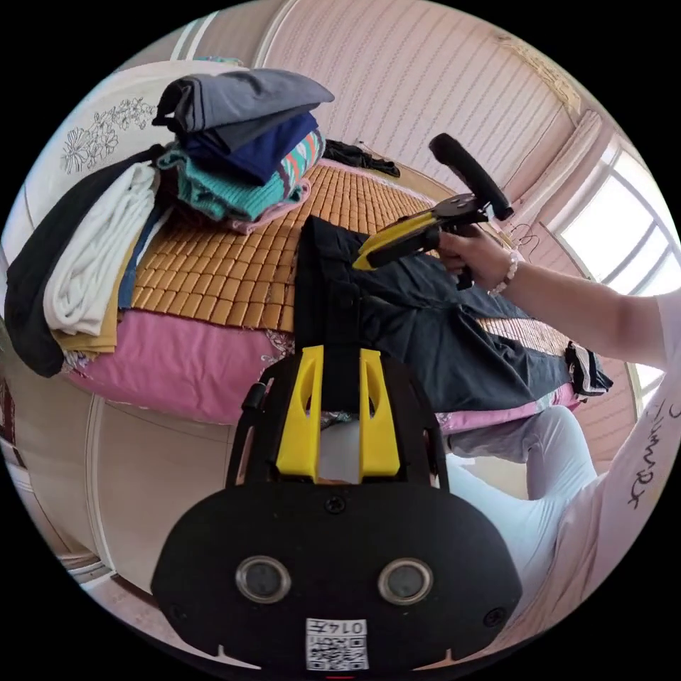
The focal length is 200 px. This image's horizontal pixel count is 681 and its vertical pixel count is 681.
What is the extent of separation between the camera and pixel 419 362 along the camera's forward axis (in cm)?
29.2

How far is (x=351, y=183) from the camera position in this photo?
635 mm

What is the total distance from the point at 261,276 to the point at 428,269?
0.377 meters

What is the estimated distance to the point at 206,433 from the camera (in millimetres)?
577

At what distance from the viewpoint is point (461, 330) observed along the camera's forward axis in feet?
1.176

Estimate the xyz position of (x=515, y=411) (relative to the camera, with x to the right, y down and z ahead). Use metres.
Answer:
(0.429, 0.170, 0.358)

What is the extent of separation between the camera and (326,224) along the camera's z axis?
36.4 centimetres

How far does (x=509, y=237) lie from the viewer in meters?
1.169

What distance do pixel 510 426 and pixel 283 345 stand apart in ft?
2.328

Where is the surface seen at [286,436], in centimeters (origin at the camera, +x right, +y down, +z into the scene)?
(-2.0, 3.6, 6.9)

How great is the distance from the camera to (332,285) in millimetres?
293

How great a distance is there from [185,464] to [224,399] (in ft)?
2.012

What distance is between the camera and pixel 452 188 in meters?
1.516

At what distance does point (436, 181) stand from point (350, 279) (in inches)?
77.15

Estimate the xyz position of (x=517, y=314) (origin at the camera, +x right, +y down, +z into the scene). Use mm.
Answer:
(631, -98, 540)

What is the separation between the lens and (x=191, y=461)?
512 millimetres

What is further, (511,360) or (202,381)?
(511,360)

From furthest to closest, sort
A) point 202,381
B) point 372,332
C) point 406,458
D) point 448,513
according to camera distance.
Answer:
point 372,332
point 202,381
point 406,458
point 448,513

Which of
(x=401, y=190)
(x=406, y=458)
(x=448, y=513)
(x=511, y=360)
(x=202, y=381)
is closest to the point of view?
(x=448, y=513)

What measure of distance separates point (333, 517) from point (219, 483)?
774 mm

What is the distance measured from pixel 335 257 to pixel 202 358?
0.261 metres

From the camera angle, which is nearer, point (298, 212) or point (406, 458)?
point (406, 458)

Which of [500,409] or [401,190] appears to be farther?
[401,190]
